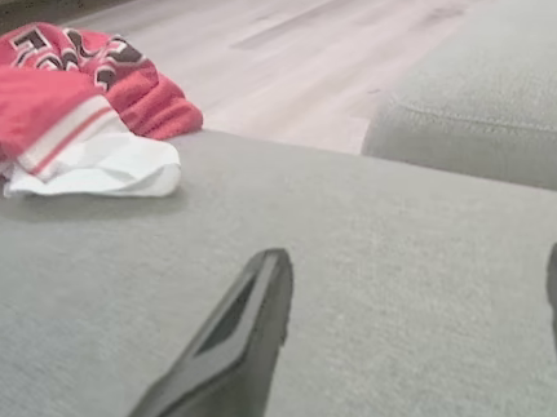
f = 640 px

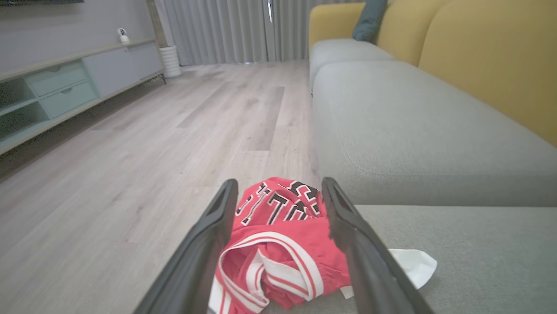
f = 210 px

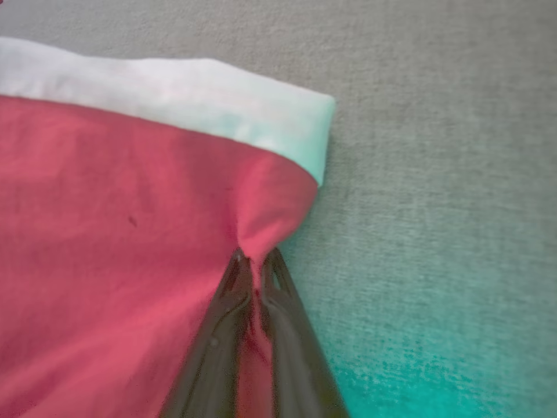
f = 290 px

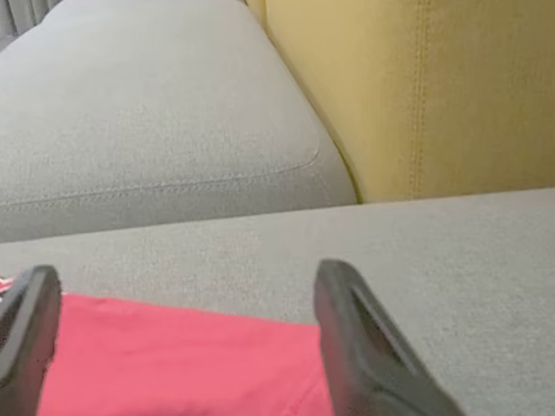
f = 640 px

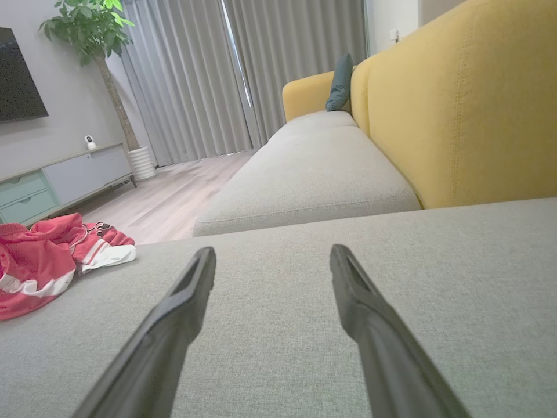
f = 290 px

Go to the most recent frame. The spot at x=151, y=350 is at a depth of 6.4 cm.
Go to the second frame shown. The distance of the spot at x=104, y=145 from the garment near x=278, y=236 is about 166.9 cm.
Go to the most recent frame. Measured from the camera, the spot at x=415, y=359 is 6.0 cm away.
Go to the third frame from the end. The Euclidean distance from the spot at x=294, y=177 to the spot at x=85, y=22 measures 21.4 cm.
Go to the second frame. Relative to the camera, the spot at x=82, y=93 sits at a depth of 157.1 cm.
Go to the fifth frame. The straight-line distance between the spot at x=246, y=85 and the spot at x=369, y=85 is 259.7 cm.
